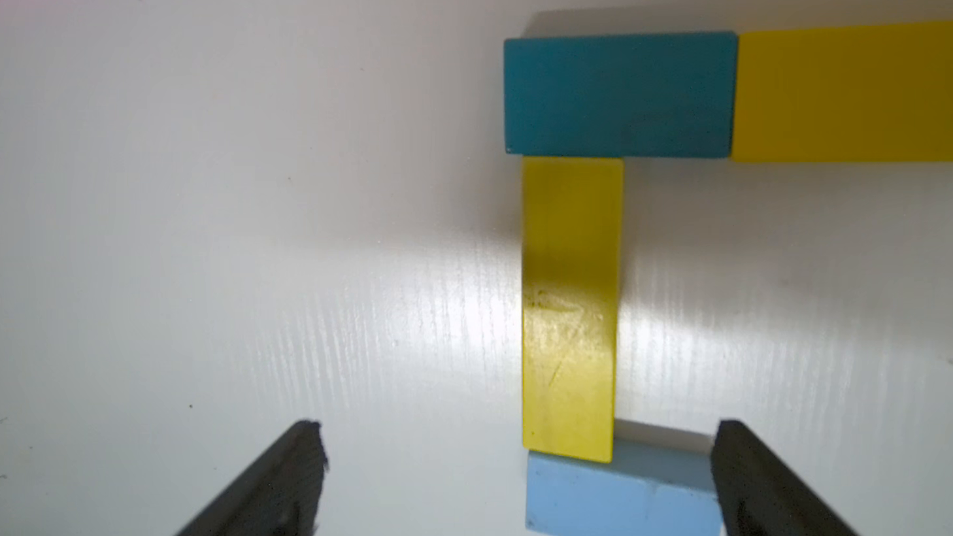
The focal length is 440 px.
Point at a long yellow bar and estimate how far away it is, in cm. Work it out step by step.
Location: (568, 307)
Endpoints: (566, 456), (573, 158)
Span in the image = √((573 − 566)² + (456 − 158)²) = 298 px
True span ≈ 8.9 cm
Distance from the camera = focal length × true span / span in the image = 440 × 8.9 / 298 = 13.1 cm
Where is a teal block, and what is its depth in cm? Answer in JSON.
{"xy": [619, 97], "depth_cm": 11.8}
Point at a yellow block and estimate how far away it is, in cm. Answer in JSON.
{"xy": [884, 90], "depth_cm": 10.5}
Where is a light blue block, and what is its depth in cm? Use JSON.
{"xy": [623, 504], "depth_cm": 14.0}
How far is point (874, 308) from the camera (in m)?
0.13
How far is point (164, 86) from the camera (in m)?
0.16
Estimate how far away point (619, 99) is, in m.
0.12
